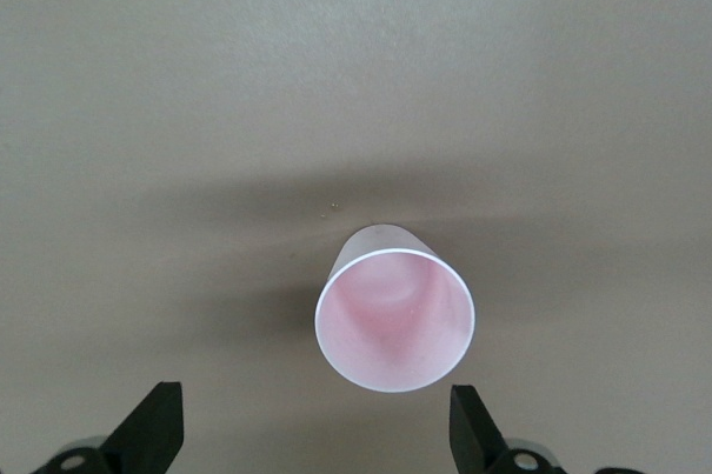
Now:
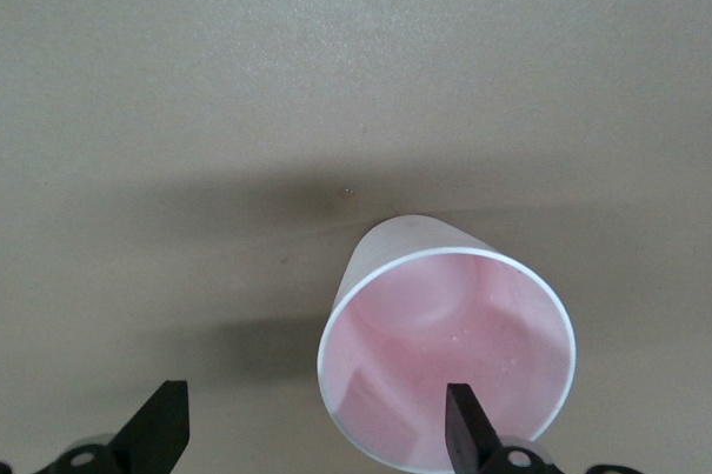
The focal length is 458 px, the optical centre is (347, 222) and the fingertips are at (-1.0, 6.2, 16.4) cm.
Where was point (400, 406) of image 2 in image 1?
[371, 354]
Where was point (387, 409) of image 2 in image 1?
[362, 355]
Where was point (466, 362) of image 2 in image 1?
[418, 327]
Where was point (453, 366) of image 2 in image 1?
[409, 329]
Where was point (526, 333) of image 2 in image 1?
[453, 309]
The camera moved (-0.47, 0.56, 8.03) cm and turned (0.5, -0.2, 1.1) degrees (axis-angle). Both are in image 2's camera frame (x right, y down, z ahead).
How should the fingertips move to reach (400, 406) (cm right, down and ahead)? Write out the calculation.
Same point in image 1: (371, 354)
Lens distortion: small
Corrected for the turn = (371, 354) rotated by (-0.5, 0.2, -1.1) degrees = (375, 358)
Shift in y = 358 - 406 = -48 px
Pixels from centre = 358 - 222 = 136 px
Depth = (focal length * move down - pixels from centre * move ahead) / shift = (458 * 0.56 - 136 * 8.03) / (-48) = (256.48 - 1092.08) / (-48) = -835.6 / (-48) = 17.4 cm
Right of the camera = (x - centre x) * depth / focal length = (400 - 347) * 17.4 / 458 = 2.0 cm
Down from the camera = (y - centre y) * depth / focal length = (406 - 222) * 17.4 / 458 = 7.0 cm
From the fingertips = (right, down, depth) - fingertips = (2.0, 7.0, 17.4) - (-1.0, 6.2, 16.4) = (3.0, 0.8, 1.0) cm
Between the fingers? maybe
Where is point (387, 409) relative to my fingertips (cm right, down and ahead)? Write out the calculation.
Same point in image 1: (362, 355)
Lens distortion: small
Corrected for the turn = (362, 355) rotated by (-0.5, 0.2, -1.1) degrees = (366, 359)
Shift in y = 359 - 409 = -50 px
Pixels from centre = 359 - 222 = 137 px
Depth = (focal length * move down - pixels from centre * move ahead) / shift = (458 * 0.56 - 137 * 8.03) / (-50) = (256.48 - 1100.11) / (-50) = -843.63 / (-50) = 16.9 cm
Right of the camera = (x - centre x) * depth / focal length = (387 - 347) * 16.9 / 458 = 1.5 cm
Down from the camera = (y - centre y) * depth / focal length = (409 - 222) * 16.9 / 458 = 6.9 cm
From the fingertips = (right, down, depth) - fingertips = (1.5, 6.9, 16.9) - (-1.0, 6.2, 16.4) = (2.5, 0.7, 0.5) cm
Between the fingers? maybe
